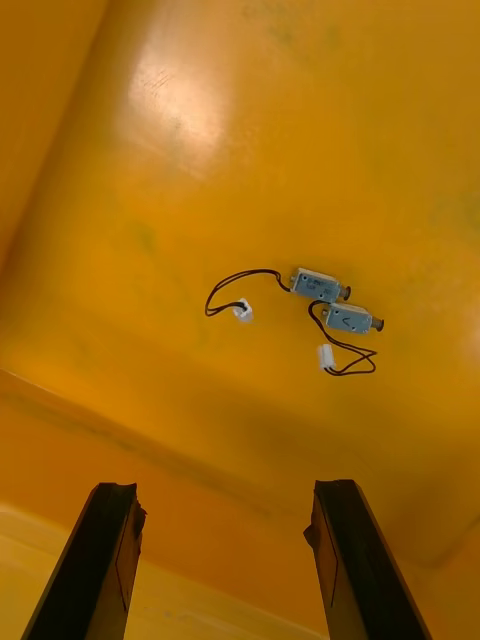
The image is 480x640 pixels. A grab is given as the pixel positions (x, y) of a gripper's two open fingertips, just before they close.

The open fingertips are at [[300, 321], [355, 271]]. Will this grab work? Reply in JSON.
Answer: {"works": true}

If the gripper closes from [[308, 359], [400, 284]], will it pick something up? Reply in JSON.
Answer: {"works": true}

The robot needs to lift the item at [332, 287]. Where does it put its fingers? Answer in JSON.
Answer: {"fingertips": [[298, 326], [361, 269]]}

